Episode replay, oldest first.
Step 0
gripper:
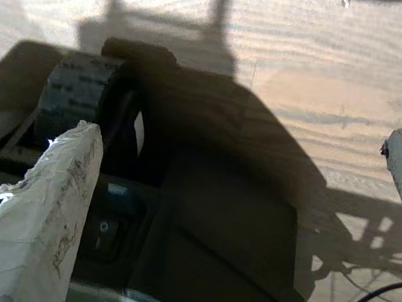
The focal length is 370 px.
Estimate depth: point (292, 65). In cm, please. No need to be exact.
38 centimetres

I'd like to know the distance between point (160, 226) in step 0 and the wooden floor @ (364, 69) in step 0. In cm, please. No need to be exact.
26 centimetres

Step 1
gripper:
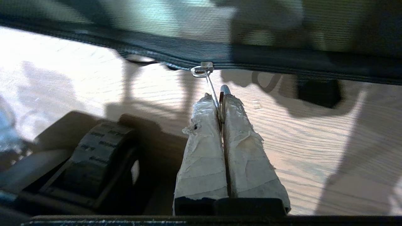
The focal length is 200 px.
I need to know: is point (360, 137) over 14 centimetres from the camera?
yep

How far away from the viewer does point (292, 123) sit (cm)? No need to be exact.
32 centimetres

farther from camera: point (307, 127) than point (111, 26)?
yep

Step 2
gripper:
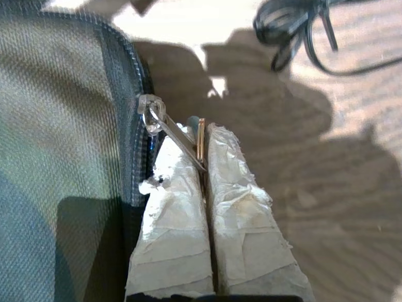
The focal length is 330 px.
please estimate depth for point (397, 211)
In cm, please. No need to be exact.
30 centimetres

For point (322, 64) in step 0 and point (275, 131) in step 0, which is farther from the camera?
point (275, 131) in step 0

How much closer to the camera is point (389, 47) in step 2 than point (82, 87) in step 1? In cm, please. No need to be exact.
10 centimetres

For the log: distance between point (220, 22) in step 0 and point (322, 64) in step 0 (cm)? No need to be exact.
11 centimetres

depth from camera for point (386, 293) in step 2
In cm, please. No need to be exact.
32 centimetres

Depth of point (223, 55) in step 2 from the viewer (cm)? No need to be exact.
26 centimetres

